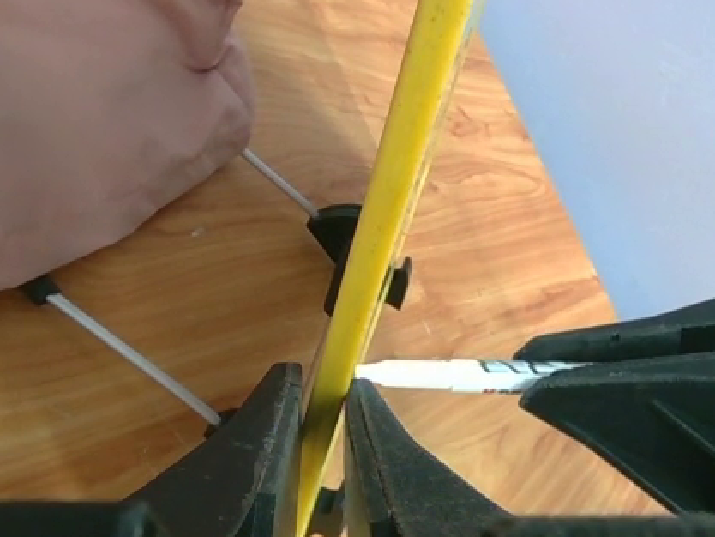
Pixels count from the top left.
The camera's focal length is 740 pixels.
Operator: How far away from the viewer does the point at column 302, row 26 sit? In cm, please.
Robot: roughly 51.9 cm
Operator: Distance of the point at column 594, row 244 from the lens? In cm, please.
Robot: roughly 82.9 cm
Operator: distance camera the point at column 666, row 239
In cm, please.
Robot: roughly 78.9 cm
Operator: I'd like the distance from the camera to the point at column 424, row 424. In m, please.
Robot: roughly 0.429 m
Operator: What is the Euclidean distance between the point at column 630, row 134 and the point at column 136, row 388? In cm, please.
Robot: roughly 66.0 cm
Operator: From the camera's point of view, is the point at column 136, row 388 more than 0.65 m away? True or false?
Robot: false
